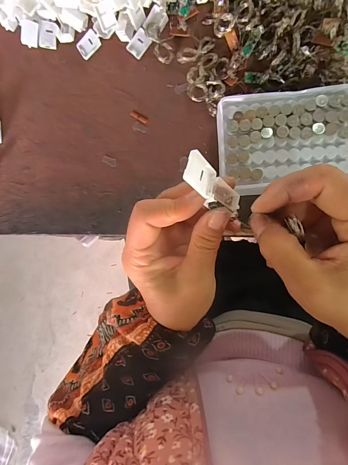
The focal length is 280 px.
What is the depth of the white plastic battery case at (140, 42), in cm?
32.4
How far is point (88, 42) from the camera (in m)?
0.332
